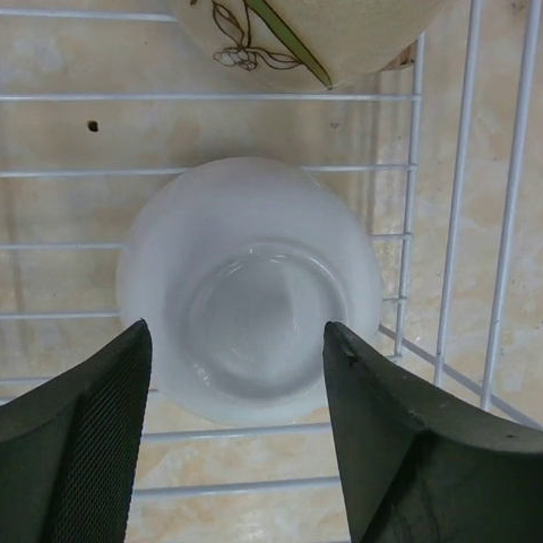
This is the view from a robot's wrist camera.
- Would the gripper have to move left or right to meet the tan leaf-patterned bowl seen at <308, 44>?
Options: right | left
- right
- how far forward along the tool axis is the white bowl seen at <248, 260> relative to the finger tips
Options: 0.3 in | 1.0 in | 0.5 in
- 1.0 in
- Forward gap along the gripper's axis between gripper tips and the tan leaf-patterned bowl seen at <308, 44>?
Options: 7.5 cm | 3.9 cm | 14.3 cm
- 7.5 cm
